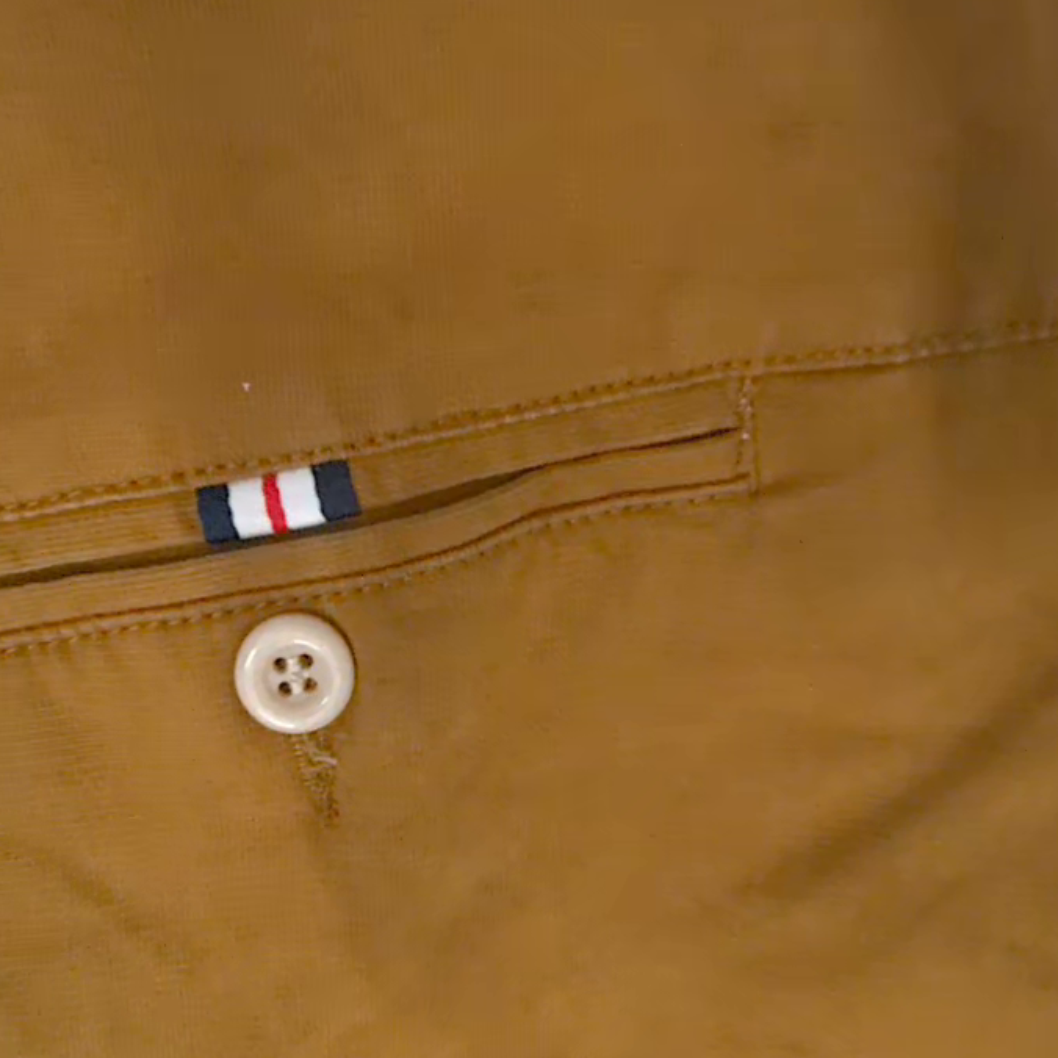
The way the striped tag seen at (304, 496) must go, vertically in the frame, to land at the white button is down.
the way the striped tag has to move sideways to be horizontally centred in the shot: right.
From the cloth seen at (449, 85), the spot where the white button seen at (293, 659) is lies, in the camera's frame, 2.3 centimeters left, 7.0 centimeters down and 1.5 centimeters forward.
